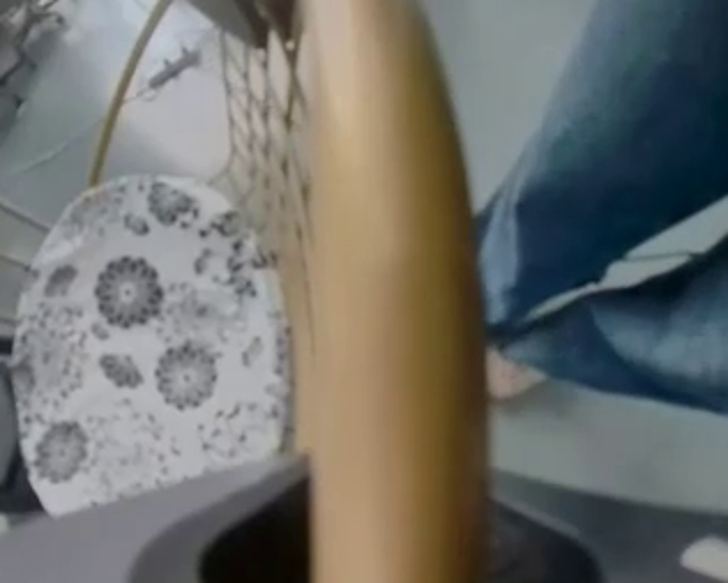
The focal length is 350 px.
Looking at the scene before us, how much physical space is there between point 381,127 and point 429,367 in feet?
0.189

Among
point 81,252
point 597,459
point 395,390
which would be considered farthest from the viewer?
point 597,459

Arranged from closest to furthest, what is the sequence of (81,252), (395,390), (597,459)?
(395,390) < (81,252) < (597,459)

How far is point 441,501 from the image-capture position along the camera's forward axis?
0.074m

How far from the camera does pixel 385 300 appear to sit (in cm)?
7.7

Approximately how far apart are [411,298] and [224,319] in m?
0.336

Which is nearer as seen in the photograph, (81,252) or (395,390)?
(395,390)

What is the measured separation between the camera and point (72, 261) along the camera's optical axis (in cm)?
38.1

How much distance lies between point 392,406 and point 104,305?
46.1cm

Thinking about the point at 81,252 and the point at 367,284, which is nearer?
the point at 367,284

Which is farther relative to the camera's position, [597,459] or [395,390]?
[597,459]

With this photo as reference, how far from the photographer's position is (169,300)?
38.1 cm

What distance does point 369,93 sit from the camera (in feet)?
0.256

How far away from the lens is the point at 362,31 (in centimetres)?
7.7

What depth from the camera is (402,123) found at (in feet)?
0.256

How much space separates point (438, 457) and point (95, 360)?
1.556 feet

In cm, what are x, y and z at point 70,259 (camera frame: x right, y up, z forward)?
(-39.2, 4.1, 38.1)

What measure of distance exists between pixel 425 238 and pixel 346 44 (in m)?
0.055

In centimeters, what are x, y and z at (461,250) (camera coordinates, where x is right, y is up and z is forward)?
(2.3, 1.0, 7.9)

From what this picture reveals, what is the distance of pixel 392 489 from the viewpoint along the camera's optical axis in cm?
7.5

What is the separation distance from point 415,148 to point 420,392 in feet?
0.186

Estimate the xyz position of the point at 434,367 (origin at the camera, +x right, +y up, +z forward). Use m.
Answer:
(0.016, -0.017, 0.076)

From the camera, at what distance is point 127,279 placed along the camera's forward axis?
15.14 inches
